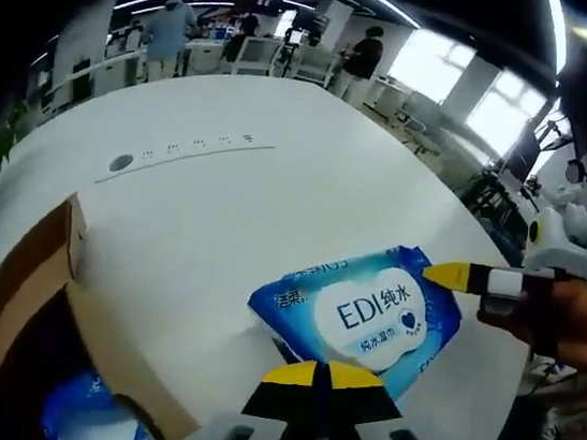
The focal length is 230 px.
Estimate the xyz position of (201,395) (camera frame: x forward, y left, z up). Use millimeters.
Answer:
(117, 73, -121)

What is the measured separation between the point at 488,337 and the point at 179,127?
0.62m

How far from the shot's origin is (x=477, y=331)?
0.21m

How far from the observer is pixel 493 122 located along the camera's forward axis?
2.39m

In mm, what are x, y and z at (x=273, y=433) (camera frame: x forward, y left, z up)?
(46, 9, -64)

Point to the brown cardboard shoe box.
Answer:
(29,299)

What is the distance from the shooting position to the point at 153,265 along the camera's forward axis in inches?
7.06

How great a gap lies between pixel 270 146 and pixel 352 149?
18.0 cm

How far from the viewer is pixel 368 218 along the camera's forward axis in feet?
0.99

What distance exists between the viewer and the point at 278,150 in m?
0.36

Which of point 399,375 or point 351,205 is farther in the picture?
point 351,205

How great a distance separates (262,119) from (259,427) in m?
0.48

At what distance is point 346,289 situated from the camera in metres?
0.15

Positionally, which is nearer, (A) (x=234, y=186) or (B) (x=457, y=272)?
(B) (x=457, y=272)

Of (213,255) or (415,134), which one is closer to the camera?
(213,255)

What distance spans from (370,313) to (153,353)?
0.17 metres

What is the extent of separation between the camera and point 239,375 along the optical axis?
136 millimetres

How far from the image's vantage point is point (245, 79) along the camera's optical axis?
685mm

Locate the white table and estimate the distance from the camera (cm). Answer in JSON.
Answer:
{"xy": [237, 208], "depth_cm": 25.2}
